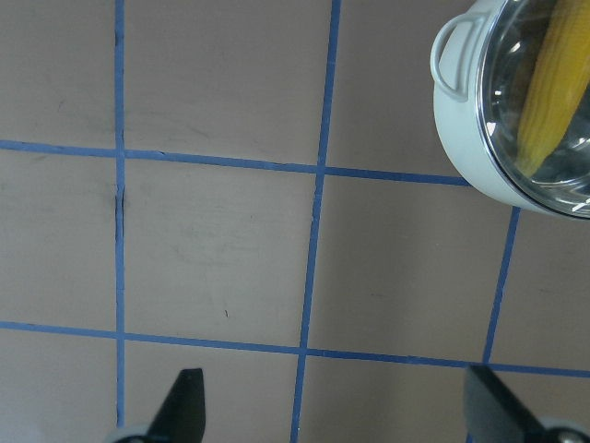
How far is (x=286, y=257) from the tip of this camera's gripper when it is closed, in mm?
375

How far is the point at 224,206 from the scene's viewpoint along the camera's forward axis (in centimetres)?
52.2

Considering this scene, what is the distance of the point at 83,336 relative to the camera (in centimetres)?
56.2

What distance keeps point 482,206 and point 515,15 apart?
0.227 m

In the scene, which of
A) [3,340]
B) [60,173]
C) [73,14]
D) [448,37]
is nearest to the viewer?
[448,37]

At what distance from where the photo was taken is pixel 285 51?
48.3cm

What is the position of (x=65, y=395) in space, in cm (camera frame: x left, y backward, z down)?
(31.9, -58.2, 23.9)

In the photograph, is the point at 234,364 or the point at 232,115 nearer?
the point at 232,115

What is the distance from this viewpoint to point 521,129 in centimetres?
43.0

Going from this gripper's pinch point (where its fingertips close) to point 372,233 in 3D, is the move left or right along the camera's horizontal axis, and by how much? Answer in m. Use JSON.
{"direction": "right", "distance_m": 0.079}

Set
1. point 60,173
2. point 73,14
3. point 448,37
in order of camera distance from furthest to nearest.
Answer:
point 60,173
point 73,14
point 448,37

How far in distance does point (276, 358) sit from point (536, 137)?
1.317 ft

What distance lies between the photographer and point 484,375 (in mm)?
134

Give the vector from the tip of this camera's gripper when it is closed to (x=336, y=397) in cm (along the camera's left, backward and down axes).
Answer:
(-3.8, -41.3, 17.9)

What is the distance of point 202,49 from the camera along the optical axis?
0.484m

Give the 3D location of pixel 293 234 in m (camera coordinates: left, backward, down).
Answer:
(0.007, -0.528, 0.017)

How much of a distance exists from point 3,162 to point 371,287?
0.478 meters

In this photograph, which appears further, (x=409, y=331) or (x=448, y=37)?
(x=409, y=331)

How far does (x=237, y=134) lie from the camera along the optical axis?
50.4 cm

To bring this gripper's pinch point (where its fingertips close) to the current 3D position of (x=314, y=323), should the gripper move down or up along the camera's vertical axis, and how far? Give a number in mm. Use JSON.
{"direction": "down", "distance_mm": 74}

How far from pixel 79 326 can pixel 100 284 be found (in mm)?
67

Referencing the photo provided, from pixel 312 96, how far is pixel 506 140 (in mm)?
216

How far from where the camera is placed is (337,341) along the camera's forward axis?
55.7 centimetres

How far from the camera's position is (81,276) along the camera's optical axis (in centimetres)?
54.4

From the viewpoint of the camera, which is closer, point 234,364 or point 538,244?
point 538,244

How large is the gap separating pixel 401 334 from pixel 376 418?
12.7 centimetres

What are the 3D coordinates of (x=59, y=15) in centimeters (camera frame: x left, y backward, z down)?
(27.1, -47.9, -23.2)
